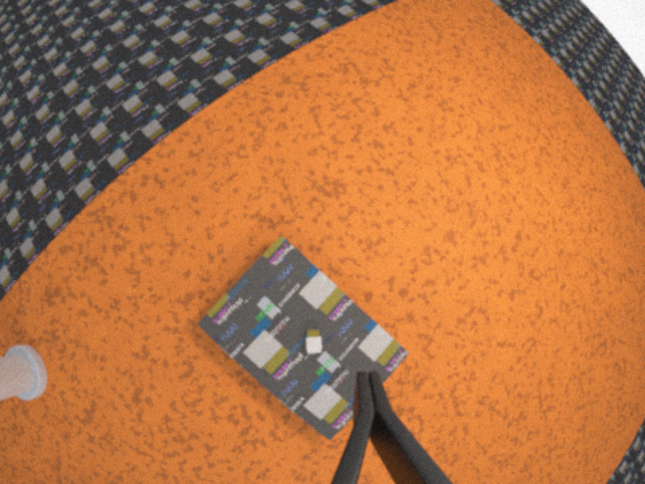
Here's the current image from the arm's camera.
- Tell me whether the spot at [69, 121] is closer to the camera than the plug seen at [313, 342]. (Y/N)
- N
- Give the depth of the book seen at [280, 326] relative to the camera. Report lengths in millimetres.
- Somewhere near 417mm.
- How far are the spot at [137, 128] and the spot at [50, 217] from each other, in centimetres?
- Roughly 62cm in a straight line.
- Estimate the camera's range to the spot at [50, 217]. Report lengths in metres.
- I'd estimate 1.25m.
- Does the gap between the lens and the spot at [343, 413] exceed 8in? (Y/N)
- Y
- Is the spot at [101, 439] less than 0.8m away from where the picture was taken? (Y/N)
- Y
